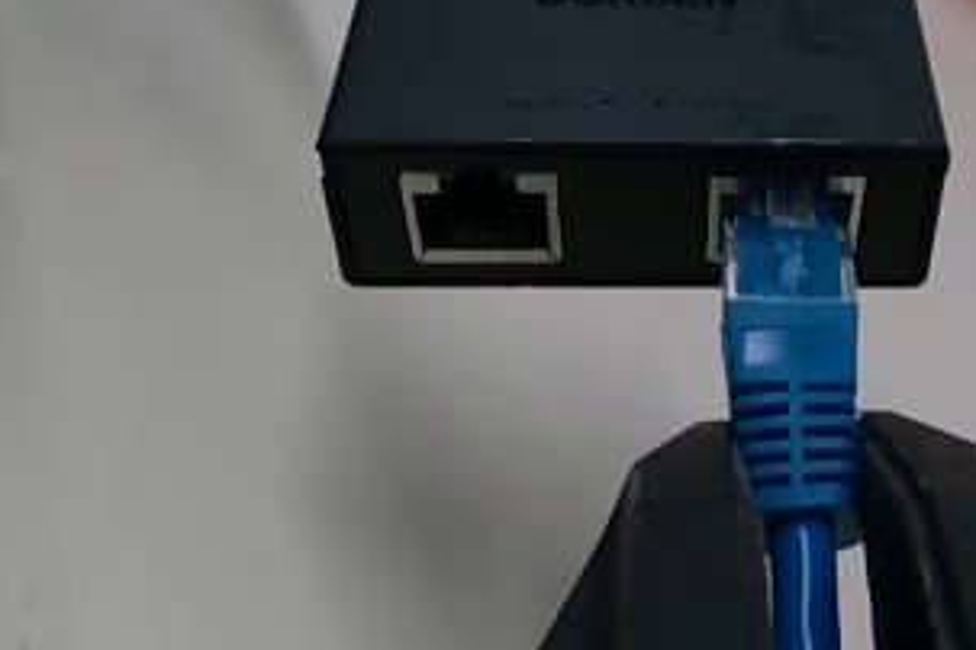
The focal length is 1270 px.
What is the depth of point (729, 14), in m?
0.125
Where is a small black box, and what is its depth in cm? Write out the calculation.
Pixel: (574, 56)
Opposite edges: (336, 83), (932, 83)
Apparent size = 932 - 336 = 596 px
Real size: about 5.6 cm
Depth = focal length * real size / apparent size = 1270 * 5.6 / 596 = 11.9 cm
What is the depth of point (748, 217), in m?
0.113
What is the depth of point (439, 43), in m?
0.121
